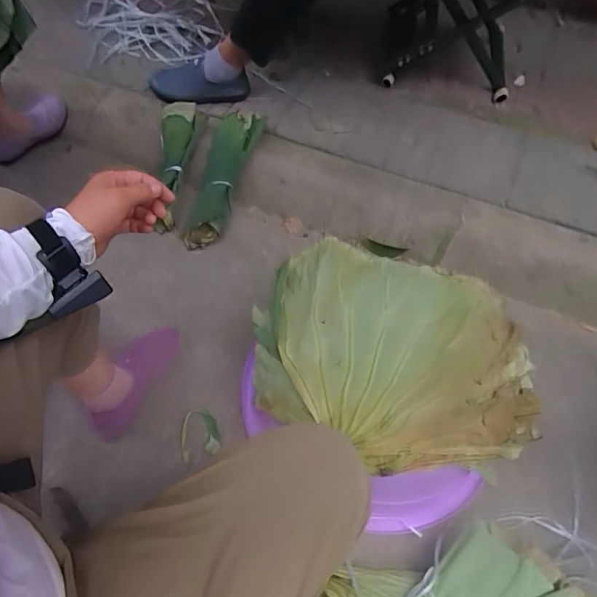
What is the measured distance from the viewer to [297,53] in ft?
4.56

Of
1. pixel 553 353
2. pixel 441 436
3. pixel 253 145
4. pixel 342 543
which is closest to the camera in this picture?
pixel 342 543

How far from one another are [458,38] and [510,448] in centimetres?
103.7

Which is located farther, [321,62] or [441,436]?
[321,62]

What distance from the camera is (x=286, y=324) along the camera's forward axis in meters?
0.74

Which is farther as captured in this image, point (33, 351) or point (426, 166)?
point (426, 166)

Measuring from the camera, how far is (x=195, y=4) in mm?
1534

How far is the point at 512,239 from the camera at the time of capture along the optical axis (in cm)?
108.0

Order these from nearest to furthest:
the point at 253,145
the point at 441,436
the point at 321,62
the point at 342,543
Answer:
the point at 342,543 → the point at 441,436 → the point at 253,145 → the point at 321,62

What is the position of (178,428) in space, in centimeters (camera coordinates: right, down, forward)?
(-23.4, 25.0, 82.1)

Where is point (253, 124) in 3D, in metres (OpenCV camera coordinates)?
(-0.123, -0.437, 1.161)

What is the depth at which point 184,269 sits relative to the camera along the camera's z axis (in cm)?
103.8

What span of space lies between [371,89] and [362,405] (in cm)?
102.5

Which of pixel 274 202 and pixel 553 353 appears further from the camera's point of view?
pixel 274 202

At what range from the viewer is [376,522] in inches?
29.69

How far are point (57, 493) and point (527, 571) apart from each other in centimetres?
76.7

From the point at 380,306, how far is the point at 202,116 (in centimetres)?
74.1

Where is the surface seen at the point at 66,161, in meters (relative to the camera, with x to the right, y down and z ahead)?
(-0.679, -0.397, 1.255)

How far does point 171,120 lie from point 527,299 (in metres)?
0.97

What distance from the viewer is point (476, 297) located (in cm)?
78.5

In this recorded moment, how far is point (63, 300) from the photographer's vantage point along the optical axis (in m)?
0.45

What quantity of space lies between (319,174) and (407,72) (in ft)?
1.38

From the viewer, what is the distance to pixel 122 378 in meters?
0.76
